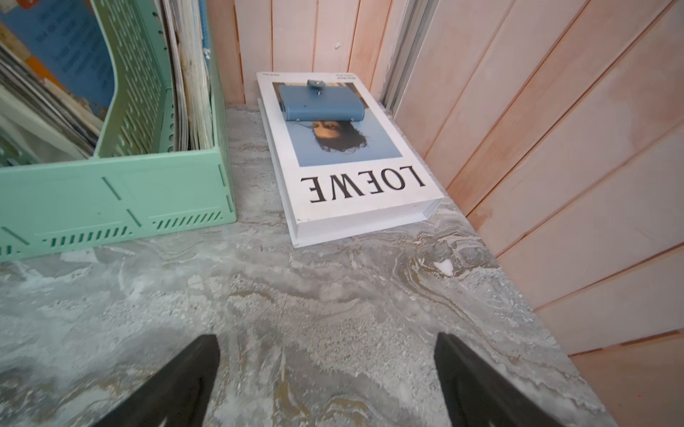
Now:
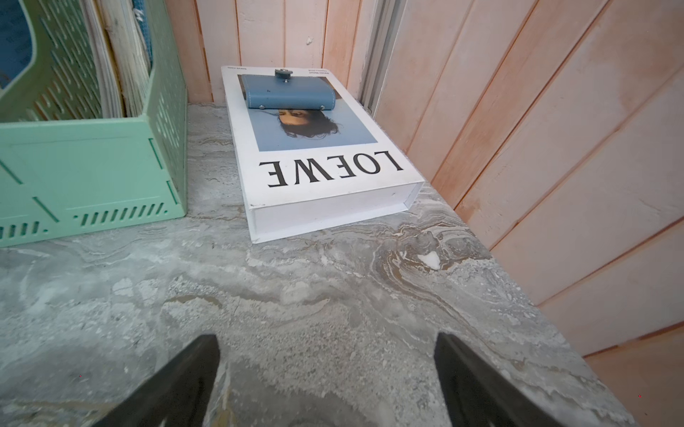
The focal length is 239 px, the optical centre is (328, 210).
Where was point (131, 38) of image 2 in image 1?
[201, 75]
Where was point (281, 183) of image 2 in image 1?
[320, 198]
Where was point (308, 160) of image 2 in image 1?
[342, 176]
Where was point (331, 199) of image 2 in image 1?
[363, 214]
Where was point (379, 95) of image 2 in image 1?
[402, 97]
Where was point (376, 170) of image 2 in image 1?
[401, 186]
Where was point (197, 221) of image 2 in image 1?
[246, 225]
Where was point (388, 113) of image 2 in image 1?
[410, 116]
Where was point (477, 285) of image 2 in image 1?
[484, 291]
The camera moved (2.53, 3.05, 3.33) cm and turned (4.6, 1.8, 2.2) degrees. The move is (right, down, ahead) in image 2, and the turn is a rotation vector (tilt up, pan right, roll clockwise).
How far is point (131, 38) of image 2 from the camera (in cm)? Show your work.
Match in image 1: (201, 75)
Lens distortion: small, but non-square pixels can throw off triangulation
Depth by eye ≈ 17.2 cm
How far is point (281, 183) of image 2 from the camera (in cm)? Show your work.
Match in image 1: (320, 198)
Lens distortion: small
Without the rotation = (320, 198) rotated by (-4.6, -1.8, -2.2) degrees = (312, 218)
Shift in y = 218 - 183 = 35 px
Pixels from centre = 218 - 210 = 8 px
Depth = (focal length * move down - pixels from centre * move ahead) / shift = (239 * 3.05 - 8 * 3.33) / 35 = (728.95 - 26.64) / 35 = 702.31 / 35 = 20.1 cm
